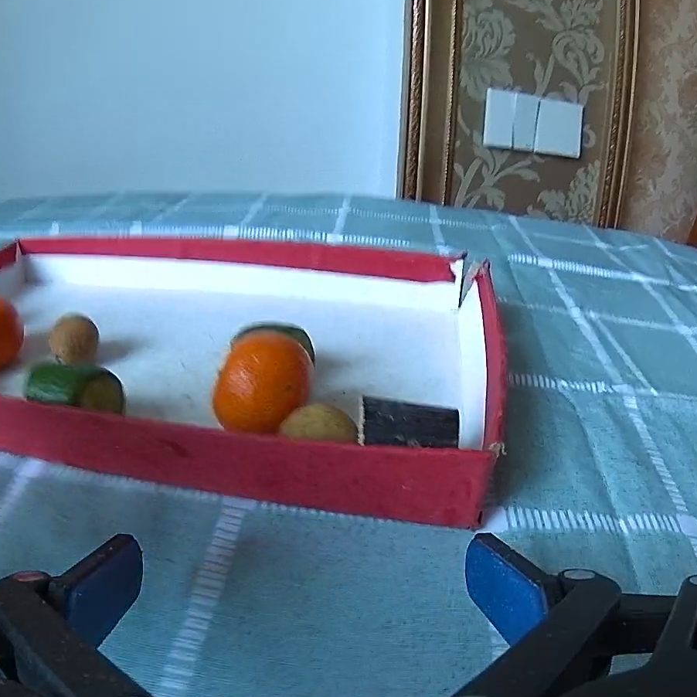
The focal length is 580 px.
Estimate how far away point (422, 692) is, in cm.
14.2
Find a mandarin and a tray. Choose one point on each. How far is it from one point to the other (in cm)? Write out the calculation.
Mandarin: at (265, 375), depth ≈ 21.4 cm
Tray: at (407, 327), depth ≈ 32.5 cm
Gap in the image plane ≈ 8.0 cm
Depth gap = 32.5 - 21.4 = 11.1 cm
Total distance = sqrt(gap in the image plane^2 + depth gap^2) = sqrt(8.0^2 + 11.1^2) = 13.7 cm
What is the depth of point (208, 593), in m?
0.17
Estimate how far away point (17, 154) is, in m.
0.78
